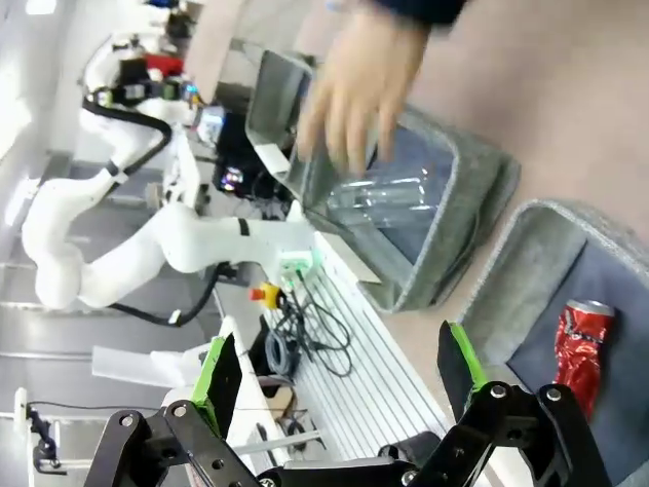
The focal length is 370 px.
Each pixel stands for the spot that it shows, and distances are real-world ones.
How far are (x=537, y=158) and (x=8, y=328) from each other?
353.2 cm

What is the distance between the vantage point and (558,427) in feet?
0.246

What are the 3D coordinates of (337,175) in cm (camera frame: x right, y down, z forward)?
(2.1, -11.4, 62.0)

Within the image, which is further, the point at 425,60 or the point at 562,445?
the point at 425,60

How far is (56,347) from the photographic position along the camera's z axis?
96.34 inches

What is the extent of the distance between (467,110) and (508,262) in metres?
0.234

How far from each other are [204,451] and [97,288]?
0.884 meters

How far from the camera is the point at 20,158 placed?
2.854m

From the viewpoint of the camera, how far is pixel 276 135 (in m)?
0.864

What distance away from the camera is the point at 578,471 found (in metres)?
0.060

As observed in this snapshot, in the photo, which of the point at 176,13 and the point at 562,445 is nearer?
the point at 562,445

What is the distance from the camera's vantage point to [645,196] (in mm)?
258

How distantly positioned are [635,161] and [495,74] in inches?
8.39

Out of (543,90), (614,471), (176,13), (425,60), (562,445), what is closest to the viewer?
(562,445)

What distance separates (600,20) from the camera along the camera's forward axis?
279mm

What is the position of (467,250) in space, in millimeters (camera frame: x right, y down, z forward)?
(165, 7, 413)

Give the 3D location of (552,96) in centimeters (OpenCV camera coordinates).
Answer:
(25.6, -16.7, 34.4)

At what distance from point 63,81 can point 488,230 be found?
16.834 ft

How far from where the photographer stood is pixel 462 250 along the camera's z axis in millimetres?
411

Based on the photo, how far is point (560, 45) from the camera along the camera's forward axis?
0.329m

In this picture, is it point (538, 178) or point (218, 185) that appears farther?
point (218, 185)

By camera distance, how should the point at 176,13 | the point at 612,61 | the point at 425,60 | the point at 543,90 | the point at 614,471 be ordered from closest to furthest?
the point at 614,471 → the point at 612,61 → the point at 543,90 → the point at 425,60 → the point at 176,13

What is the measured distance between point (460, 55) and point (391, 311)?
36.1 centimetres
